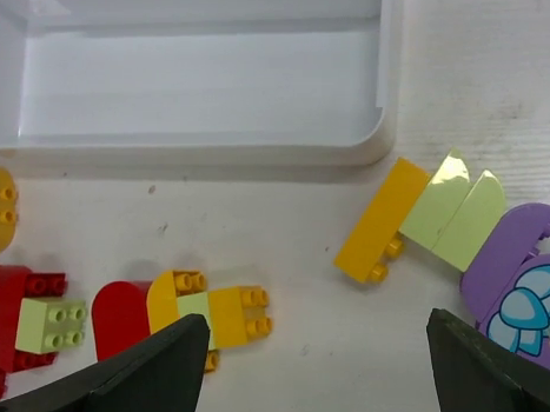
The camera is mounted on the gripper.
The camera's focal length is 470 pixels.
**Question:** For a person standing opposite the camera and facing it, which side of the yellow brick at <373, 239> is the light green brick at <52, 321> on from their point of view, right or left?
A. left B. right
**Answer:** B

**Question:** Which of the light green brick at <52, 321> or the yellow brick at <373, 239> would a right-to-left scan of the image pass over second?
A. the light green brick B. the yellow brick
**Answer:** A

